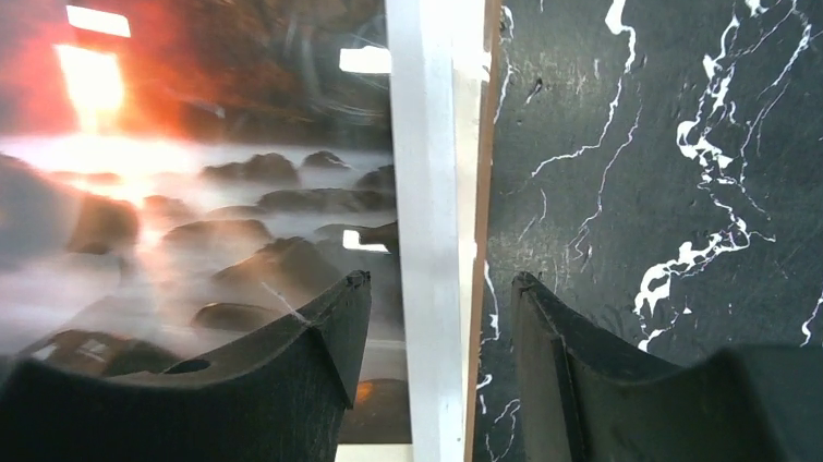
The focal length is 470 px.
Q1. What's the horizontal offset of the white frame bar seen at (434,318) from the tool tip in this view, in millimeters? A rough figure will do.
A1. left 5 mm

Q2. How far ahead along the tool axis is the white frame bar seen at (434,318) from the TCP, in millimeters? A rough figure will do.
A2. 21 mm

